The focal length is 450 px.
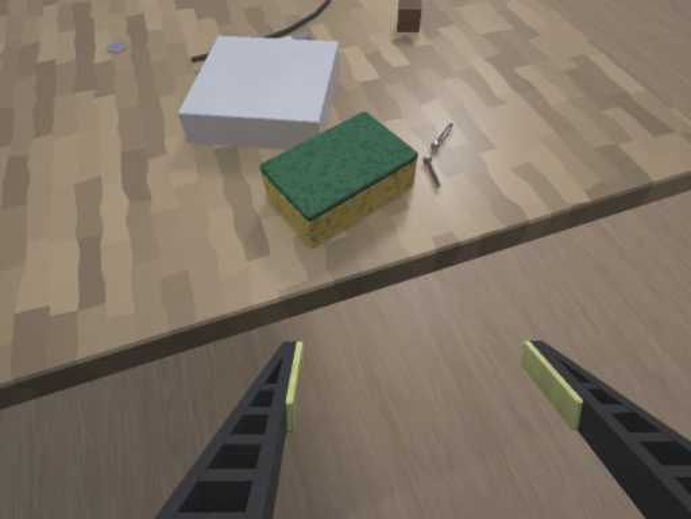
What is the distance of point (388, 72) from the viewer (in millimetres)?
440

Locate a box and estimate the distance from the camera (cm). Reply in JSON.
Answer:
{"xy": [262, 92], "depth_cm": 37.6}

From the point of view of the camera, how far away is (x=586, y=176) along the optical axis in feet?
1.17

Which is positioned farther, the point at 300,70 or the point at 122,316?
the point at 300,70

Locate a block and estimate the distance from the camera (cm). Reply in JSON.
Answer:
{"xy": [409, 16], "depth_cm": 46.7}

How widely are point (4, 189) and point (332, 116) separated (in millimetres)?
275

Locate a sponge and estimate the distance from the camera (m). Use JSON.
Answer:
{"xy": [339, 176], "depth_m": 0.313}

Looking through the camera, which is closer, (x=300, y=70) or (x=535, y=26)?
(x=300, y=70)

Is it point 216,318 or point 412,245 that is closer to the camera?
point 216,318

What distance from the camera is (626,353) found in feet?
3.73

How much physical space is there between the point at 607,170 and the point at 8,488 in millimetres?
1282

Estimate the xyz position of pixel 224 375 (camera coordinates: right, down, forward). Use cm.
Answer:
(-30.3, 29.0, 113.2)

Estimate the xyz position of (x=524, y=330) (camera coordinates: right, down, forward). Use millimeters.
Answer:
(468, 185, 1181)

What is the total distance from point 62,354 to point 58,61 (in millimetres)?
343

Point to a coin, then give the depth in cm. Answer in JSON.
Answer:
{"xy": [116, 47], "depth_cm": 47.3}

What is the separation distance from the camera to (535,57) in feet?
1.47

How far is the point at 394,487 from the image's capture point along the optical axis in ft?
3.21

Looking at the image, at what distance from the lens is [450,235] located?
325 mm

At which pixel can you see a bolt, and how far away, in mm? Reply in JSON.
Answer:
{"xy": [441, 137], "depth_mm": 377}

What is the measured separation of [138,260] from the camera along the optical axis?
0.32 metres

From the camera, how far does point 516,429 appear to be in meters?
1.04

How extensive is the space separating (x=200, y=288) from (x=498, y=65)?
353 millimetres
